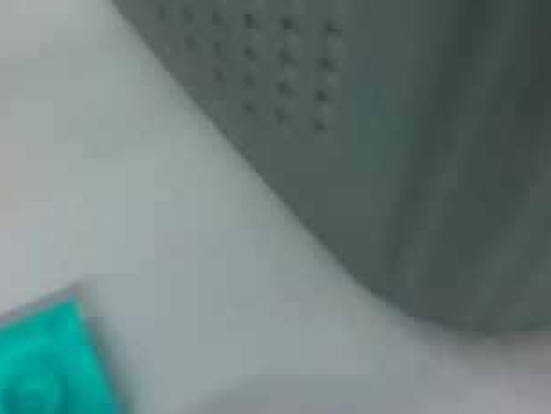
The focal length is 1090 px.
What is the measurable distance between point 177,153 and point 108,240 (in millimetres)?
28

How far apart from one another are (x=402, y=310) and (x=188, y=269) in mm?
51

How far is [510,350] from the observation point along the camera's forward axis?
0.819 feet

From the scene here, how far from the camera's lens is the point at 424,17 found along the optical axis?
0.149 metres

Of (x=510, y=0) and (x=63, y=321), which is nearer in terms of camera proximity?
(x=510, y=0)

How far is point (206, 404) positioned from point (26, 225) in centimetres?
6.1

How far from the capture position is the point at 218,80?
0.782 feet

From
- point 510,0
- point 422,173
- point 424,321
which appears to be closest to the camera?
point 510,0

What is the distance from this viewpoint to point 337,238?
23.5 centimetres

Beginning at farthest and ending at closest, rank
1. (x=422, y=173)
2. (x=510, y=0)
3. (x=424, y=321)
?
(x=424, y=321)
(x=422, y=173)
(x=510, y=0)

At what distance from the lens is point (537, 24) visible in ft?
0.444

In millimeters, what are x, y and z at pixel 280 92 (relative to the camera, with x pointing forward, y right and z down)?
(210, 1, -22)

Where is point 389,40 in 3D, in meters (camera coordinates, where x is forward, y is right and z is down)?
(0.160, 0.017, -0.025)

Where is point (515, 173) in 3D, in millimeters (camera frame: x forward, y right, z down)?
(167, 36, -5)

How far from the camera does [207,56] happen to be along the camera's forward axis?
235mm

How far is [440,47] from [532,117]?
1.6 cm

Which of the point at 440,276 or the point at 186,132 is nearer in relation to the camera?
the point at 440,276

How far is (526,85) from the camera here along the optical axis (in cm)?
14.7

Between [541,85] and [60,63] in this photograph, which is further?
[60,63]

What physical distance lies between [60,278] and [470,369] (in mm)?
95

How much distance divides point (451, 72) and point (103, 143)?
0.134m

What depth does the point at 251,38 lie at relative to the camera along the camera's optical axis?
206 mm

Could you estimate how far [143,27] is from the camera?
0.268 m
